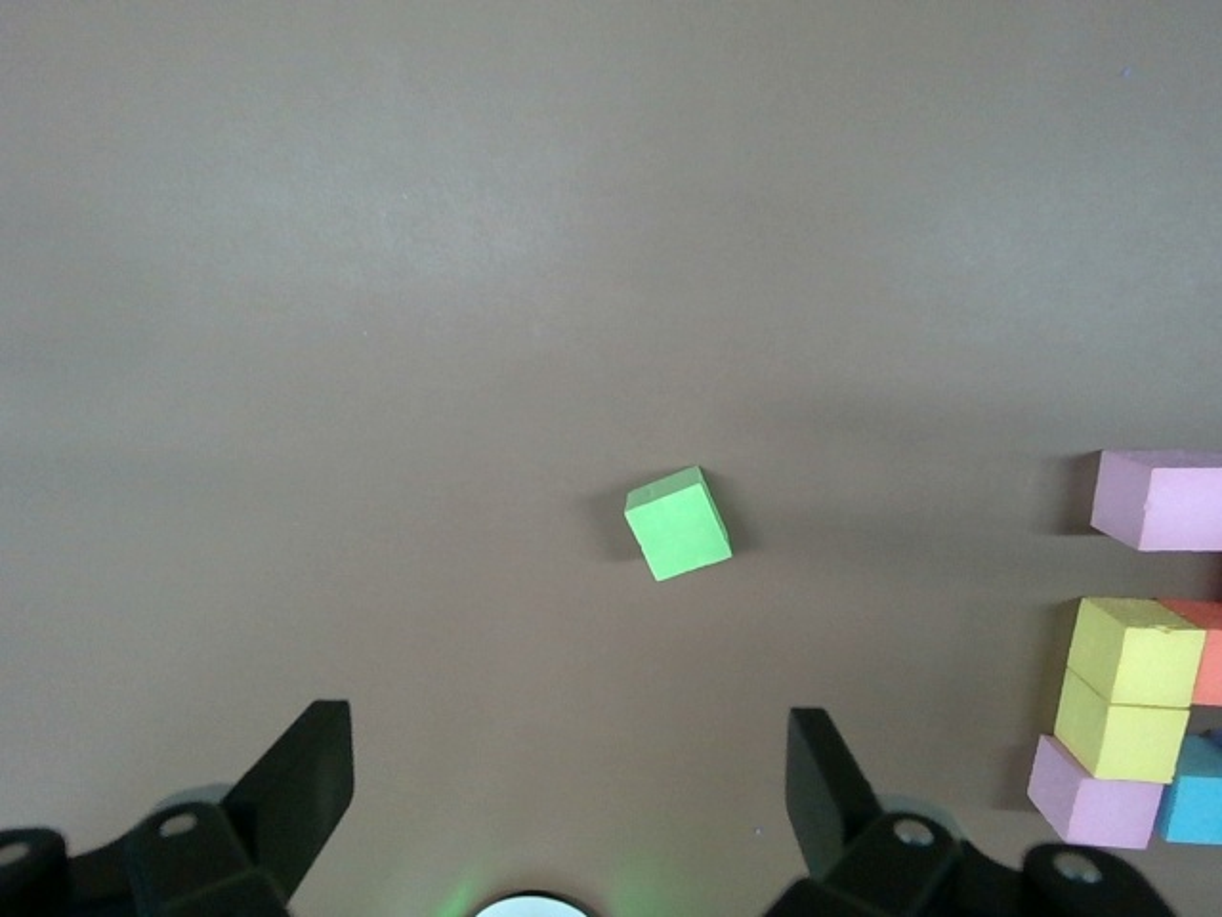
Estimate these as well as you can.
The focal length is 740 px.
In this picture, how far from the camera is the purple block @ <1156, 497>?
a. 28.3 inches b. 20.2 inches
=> b.
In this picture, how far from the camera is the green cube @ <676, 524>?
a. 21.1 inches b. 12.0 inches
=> a.
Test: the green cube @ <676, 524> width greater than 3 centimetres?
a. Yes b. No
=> a.
